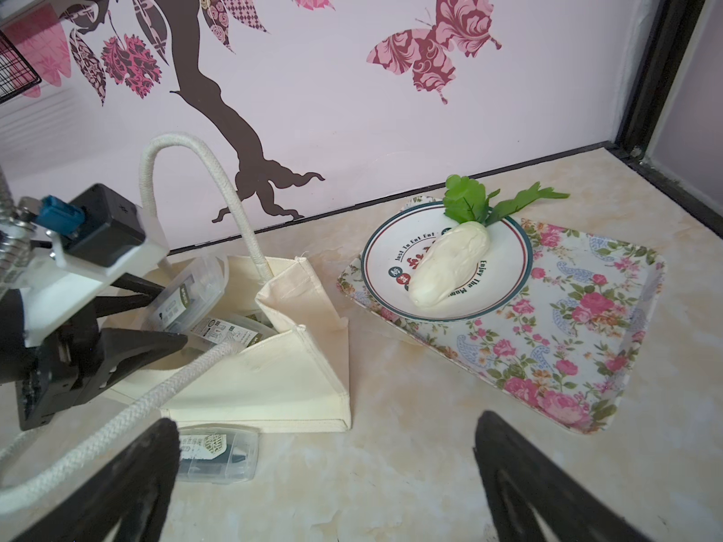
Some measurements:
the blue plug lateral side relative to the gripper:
Left.
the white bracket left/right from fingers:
Left 134mm.
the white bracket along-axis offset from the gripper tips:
86mm.
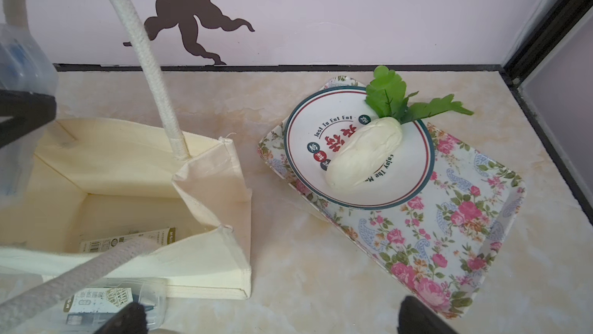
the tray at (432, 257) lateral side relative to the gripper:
Right.
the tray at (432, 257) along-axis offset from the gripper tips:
165mm.
